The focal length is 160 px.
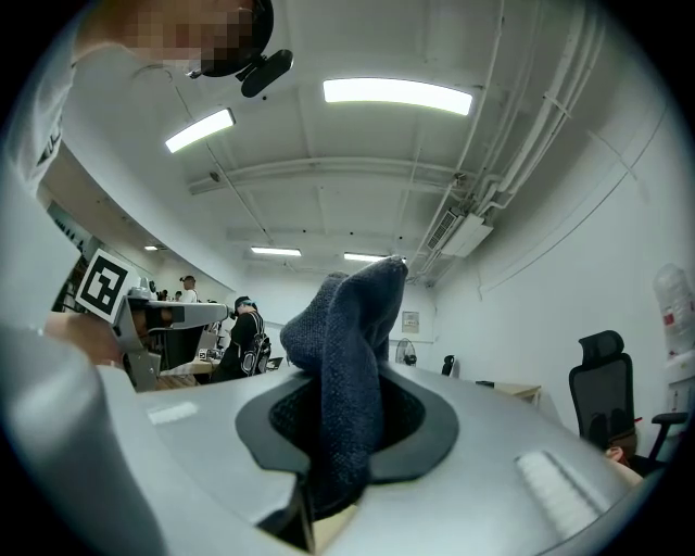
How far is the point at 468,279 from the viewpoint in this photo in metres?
2.777

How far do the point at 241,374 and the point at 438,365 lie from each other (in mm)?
4072

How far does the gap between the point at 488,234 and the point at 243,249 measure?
5.731m

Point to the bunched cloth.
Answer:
(348, 359)

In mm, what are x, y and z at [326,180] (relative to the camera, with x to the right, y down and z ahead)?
(-339, -1505, 2317)

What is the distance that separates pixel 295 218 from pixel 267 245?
127.6 cm

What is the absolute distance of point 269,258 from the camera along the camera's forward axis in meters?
4.431

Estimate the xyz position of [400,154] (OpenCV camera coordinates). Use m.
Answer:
(0.728, -1.717, 1.915)

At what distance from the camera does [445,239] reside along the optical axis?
2.455 meters

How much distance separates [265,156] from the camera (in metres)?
2.096

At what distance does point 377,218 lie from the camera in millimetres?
3038

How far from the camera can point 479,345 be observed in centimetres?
218.4

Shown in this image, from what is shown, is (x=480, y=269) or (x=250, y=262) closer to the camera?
(x=480, y=269)

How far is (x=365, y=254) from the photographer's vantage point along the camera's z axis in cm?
314.4

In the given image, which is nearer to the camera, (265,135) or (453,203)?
(265,135)

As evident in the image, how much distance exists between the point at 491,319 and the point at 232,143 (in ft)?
16.157

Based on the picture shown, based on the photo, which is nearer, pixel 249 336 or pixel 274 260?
pixel 249 336

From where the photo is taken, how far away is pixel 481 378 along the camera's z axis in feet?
6.304
